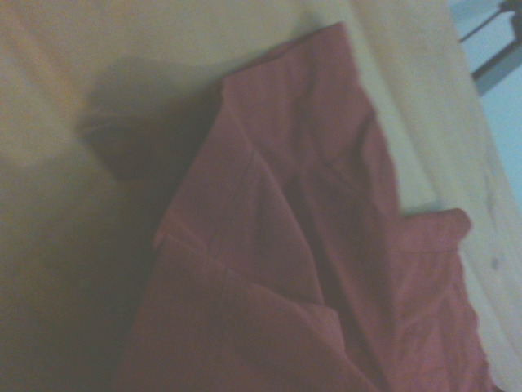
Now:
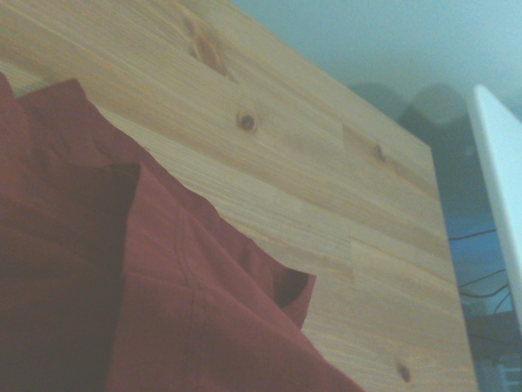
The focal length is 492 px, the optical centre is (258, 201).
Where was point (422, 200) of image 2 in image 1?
out of view
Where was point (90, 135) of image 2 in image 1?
[434, 248]
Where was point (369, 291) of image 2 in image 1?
out of view
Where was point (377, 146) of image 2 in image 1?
out of view
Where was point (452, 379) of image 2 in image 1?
out of view
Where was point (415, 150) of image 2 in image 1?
out of view
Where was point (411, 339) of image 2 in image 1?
out of view
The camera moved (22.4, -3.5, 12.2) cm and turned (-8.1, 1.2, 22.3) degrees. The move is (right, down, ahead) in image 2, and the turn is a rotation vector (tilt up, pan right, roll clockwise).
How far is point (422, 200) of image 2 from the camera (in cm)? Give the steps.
Match in image 1: out of view, so can't triangulate
Depth by eye ≈ 57.0 cm
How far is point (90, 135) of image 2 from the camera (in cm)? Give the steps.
Match in image 1: (434, 248)
Lens distortion: small
Without the rotation = (434, 248) rotated by (8.1, -1.2, -22.3) degrees = (415, 112)
Parallax in x = 415 - 90 = 325 px
Pixels from centre = 415 - 258 = 157 px
Depth = (focal length * move right - pixels from centre * move ahead) / parallax = (492 * 22.4 - 157 * 12.2) / 325 = (11020.8 - 1915.4) / 325 = 9105.4 / 325 = 28.0 cm
